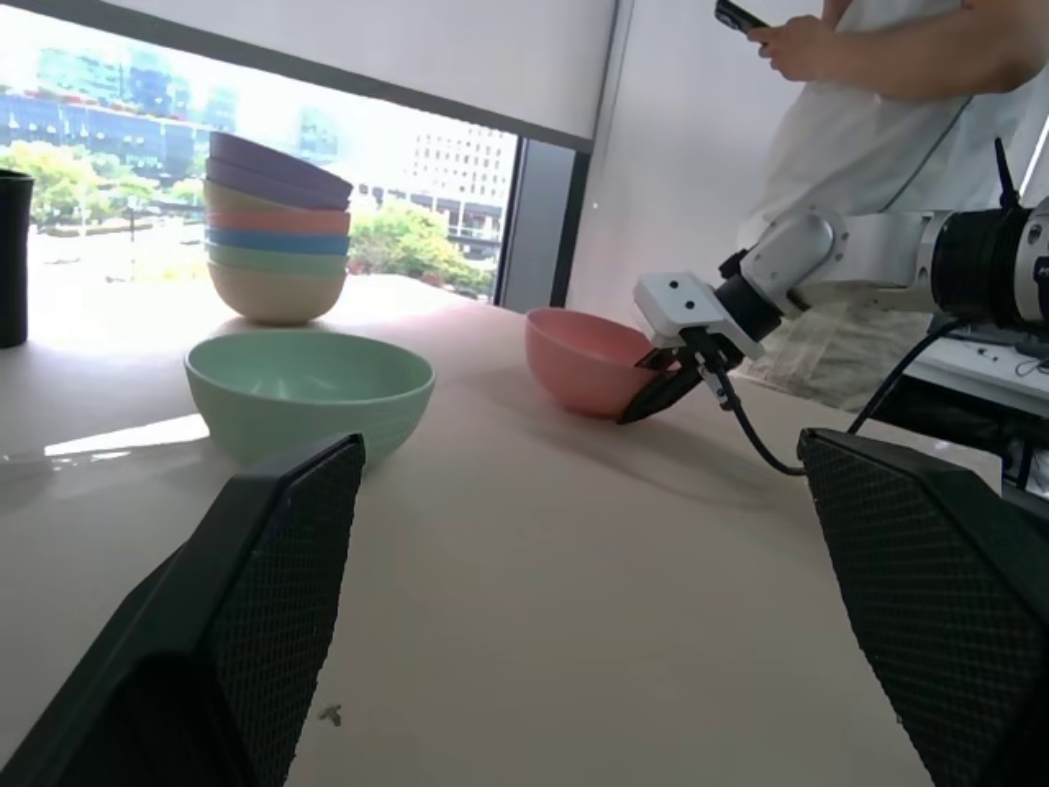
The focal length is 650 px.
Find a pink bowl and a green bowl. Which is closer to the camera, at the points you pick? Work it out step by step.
Pink bowl: at (584, 356), depth: about 46.4 cm
Green bowl: at (333, 377), depth: about 42.0 cm
Comparison: 42.0 < 46.4
Closer to the camera: green bowl
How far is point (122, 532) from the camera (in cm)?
27.3
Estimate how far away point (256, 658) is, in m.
0.065
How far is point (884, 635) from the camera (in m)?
0.080
